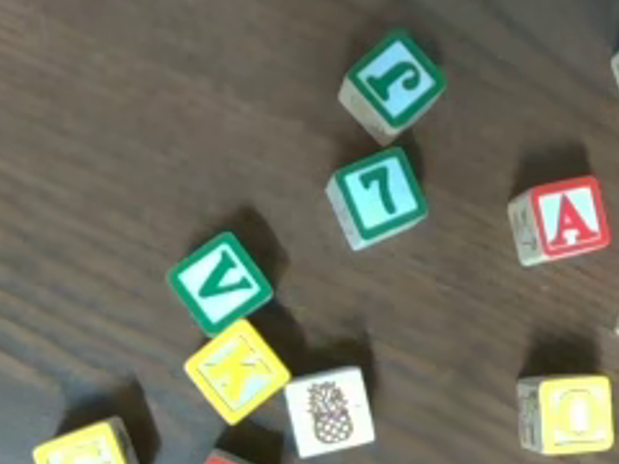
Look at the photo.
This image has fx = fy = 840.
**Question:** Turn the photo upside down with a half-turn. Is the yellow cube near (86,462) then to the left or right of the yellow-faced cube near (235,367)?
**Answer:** Right.

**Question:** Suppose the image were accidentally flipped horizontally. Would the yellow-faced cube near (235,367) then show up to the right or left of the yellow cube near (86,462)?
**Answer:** Left.

